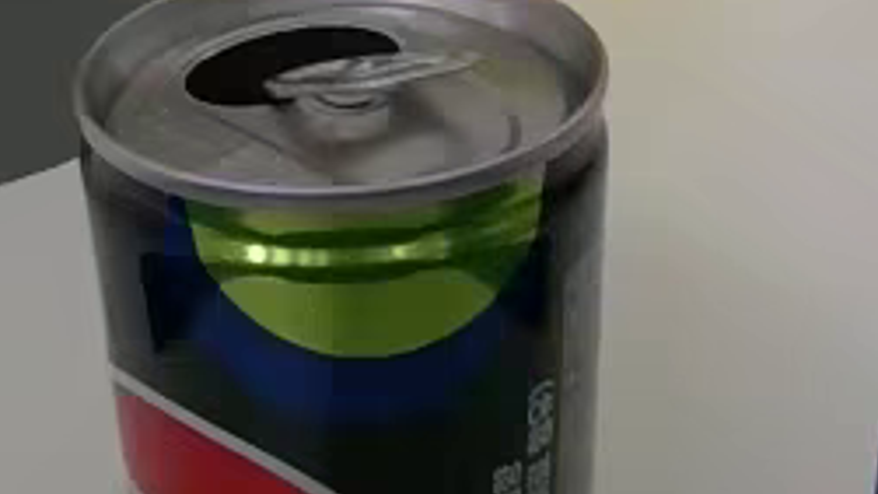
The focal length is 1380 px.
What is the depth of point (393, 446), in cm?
12.5
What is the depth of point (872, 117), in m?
0.345
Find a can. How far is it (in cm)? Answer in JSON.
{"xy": [344, 443], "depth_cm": 12.4}
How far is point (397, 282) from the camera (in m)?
0.117
